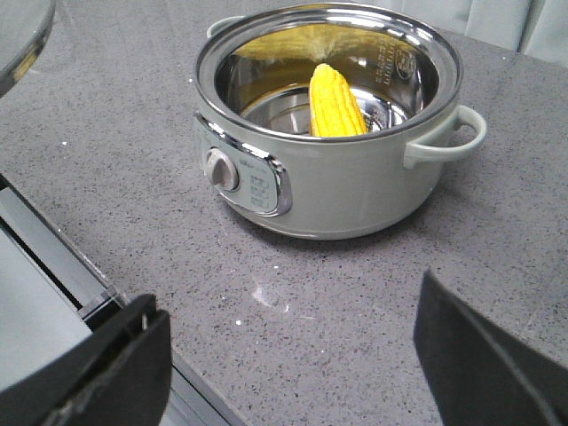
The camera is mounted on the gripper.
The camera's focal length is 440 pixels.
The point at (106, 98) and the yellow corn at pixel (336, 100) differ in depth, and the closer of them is the yellow corn at pixel (336, 100).
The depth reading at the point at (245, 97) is 46.2 cm.
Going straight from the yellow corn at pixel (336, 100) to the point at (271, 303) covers 20.2 cm.
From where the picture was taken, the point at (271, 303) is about 38.0 cm away.
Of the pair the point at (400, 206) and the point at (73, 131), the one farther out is the point at (73, 131).
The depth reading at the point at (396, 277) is 39.4 cm.
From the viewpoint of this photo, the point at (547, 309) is 36.7 cm away.
